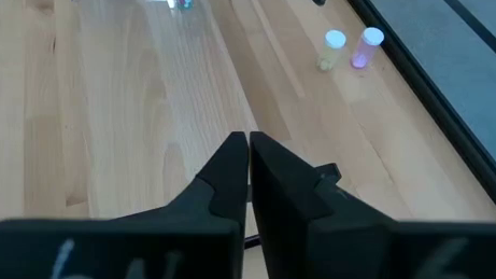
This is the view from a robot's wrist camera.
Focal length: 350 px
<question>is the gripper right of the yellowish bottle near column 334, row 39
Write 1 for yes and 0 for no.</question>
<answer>0</answer>
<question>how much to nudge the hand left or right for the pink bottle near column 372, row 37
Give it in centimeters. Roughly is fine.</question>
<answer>21 cm to the right</answer>
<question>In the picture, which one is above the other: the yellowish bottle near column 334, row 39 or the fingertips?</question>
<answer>the yellowish bottle near column 334, row 39</answer>
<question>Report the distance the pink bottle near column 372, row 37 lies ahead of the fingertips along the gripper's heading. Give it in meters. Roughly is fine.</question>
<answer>0.37 m</answer>
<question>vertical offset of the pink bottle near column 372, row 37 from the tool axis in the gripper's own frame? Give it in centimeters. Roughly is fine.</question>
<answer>4 cm down</answer>
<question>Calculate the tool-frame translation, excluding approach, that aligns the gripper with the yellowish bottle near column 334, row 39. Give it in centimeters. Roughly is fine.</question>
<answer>15 cm to the right and 4 cm down</answer>
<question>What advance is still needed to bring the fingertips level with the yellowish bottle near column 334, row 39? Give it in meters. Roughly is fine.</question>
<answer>0.36 m</answer>
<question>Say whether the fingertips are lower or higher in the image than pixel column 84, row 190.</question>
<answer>higher</answer>
